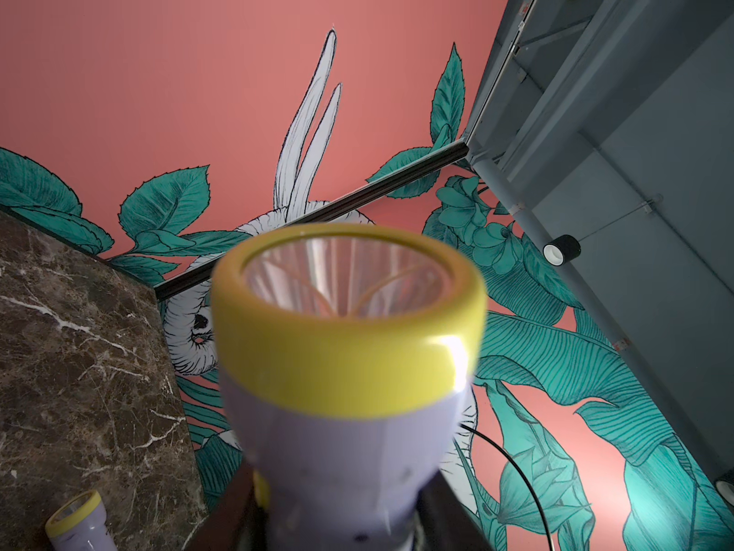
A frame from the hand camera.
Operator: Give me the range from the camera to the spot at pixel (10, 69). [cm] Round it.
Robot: roughly 30 centimetres
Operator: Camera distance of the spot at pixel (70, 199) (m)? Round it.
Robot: roughly 0.46 metres
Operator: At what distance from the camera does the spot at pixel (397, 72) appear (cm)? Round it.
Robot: roughly 63 centimetres
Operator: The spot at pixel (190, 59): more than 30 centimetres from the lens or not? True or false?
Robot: true
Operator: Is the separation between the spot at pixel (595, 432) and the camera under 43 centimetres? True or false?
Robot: false
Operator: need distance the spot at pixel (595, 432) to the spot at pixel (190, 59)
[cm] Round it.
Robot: roughly 101 centimetres
